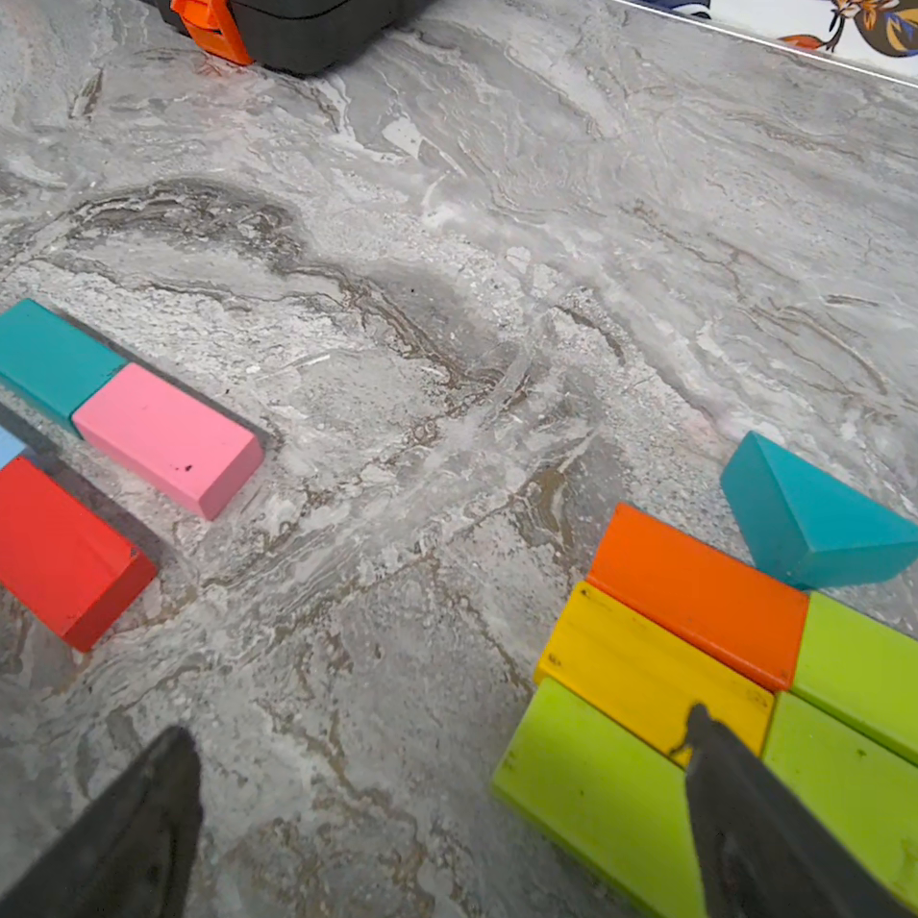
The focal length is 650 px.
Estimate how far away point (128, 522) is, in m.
0.218
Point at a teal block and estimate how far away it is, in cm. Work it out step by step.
Pixel: (31, 349)
Opposite edges: (18, 393), (66, 322)
Size in pixels = √((66 − 18)² + (393 − 322)²) = 86 px
Real size ≈ 3.1 cm
Depth = focal length × real size ÷ size in pixels = 650 × 3.1 ÷ 86 = 23.4 cm
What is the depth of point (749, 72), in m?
0.417
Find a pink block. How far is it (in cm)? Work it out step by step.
Pixel: (140, 417)
Opposite edges: (100, 390), (242, 486)
Size in pixels = √((242 − 100)² + (486 − 390)²) = 171 px
Real size ≈ 6.2 cm
Depth = focal length × real size ÷ size in pixels = 650 × 6.2 ÷ 171 = 23.6 cm
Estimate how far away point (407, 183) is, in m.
0.334
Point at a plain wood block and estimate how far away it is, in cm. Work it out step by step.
Pixel: (710, 597)
Opposite edges: (681, 639), (726, 553)
Size in pixels = √((726 − 681)² + (639 − 553)²) = 97 px
Real size ≈ 2.9 cm
Depth = focal length × real size ÷ size in pixels = 650 × 2.9 ÷ 97 = 19.4 cm
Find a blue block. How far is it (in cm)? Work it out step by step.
Pixel: (826, 537)
Opposite edges: (786, 582), (842, 483)
Size in pixels = √((842 − 786)² + (582 − 483)²) = 114 px
Real size ≈ 3.4 cm
Depth = focal length × real size ÷ size in pixels = 650 × 3.4 ÷ 114 = 19.4 cm
